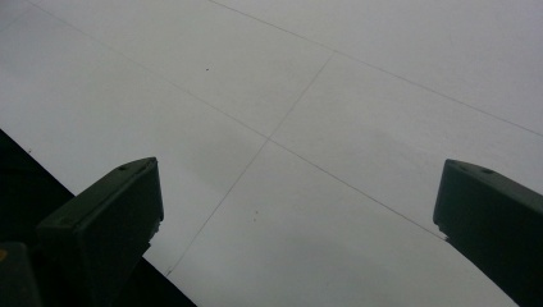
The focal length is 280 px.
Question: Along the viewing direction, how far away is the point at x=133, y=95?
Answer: Somewhere near 228 mm.

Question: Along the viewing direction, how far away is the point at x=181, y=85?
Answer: Somewhere near 227 mm.

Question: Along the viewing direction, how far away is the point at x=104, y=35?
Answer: Somewhere near 262 mm.

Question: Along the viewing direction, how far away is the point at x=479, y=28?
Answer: Somewhere near 216 mm.

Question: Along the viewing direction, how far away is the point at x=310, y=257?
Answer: Somewhere near 163 mm.

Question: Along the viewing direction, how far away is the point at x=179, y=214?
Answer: Somewhere near 183 mm.

